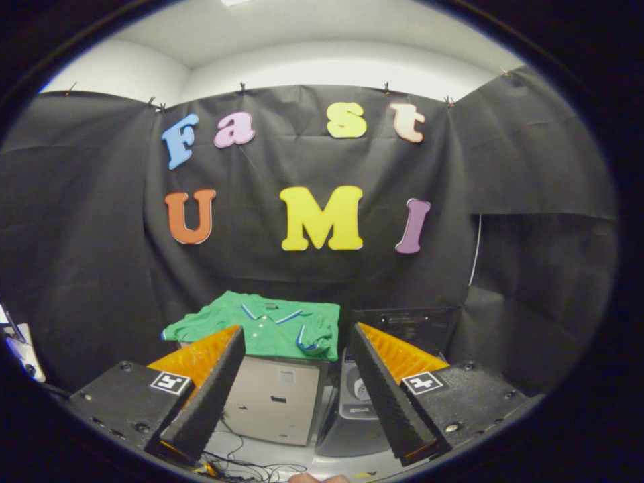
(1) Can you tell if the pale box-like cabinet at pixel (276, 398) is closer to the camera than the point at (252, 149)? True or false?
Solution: True.
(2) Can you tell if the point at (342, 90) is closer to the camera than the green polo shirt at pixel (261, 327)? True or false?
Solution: False.
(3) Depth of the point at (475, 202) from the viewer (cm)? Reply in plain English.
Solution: From the viewpoint of this photo, the point at (475, 202) is 83.1cm away.
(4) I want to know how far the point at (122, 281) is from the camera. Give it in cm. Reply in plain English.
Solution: In this image, the depth of the point at (122, 281) is roughly 71.2cm.
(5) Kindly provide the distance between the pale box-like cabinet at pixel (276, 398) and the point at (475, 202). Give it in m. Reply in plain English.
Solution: The 3D distance between the pale box-like cabinet at pixel (276, 398) and the point at (475, 202) comes to 1.164m.
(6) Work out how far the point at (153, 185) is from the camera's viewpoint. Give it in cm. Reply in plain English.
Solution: The distance from the camera to the point at (153, 185) is 90.1cm.
